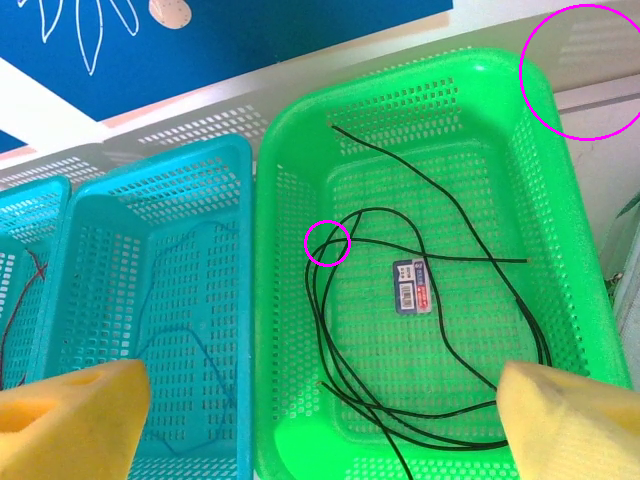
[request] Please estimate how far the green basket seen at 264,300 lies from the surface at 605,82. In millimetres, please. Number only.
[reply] 414
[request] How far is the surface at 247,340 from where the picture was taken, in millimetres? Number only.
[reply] 327
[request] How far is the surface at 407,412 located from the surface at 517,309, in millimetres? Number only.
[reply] 135
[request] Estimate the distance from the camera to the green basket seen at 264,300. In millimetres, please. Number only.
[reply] 348
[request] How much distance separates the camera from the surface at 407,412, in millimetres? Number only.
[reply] 353
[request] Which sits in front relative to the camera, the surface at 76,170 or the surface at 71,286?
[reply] surface at 71,286
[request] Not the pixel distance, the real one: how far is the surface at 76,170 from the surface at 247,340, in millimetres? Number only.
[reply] 436
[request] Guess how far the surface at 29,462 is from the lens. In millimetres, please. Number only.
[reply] 58
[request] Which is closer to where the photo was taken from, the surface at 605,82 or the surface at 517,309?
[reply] surface at 517,309
